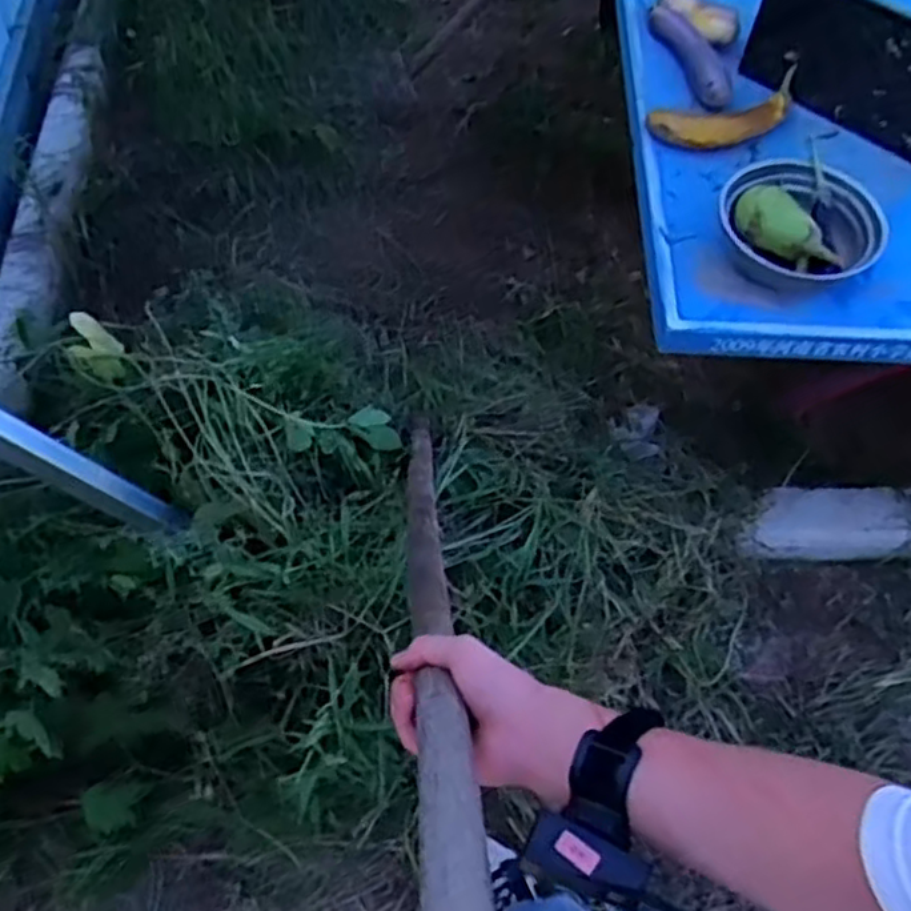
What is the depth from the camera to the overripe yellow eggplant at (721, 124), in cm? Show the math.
Edges: (645, 122), (795, 72)
Actual span parallel to the image plane ≈ 24.3 cm
Span in the image = √((795 - 645)² + (122 - 72)²) = 158 px
Focal length ≈ 860 px
Distance = focal length × actual span / span in the image = 860 × 24.3 / 158 = 132.3 cm
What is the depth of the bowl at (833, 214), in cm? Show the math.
Edges: (720, 223), (887, 223)
Actual span parallel to the image plane ≈ 23.2 cm
Span in the image = 887 - 720 = 167 px
Distance = focal length × actual span / span in the image = 860 × 23.2 / 167 = 119.5 cm
